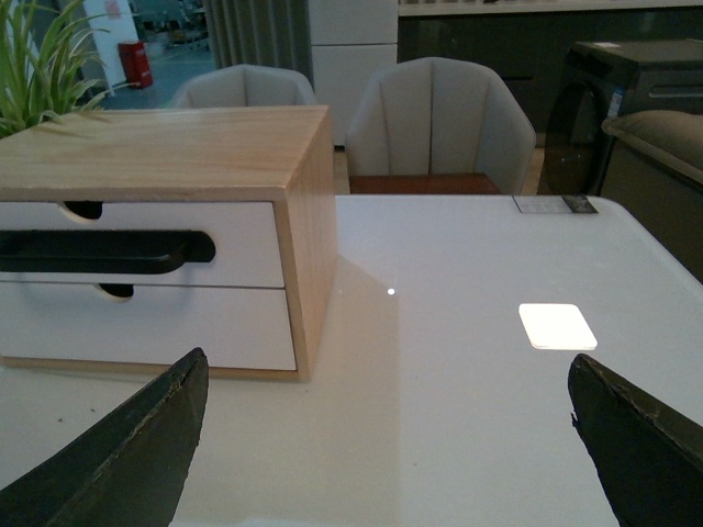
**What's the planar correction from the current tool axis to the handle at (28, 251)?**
273 millimetres left, then 95 millimetres down.

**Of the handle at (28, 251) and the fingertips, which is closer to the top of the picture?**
The handle at (28, 251).

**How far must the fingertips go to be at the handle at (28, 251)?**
~373 millimetres.

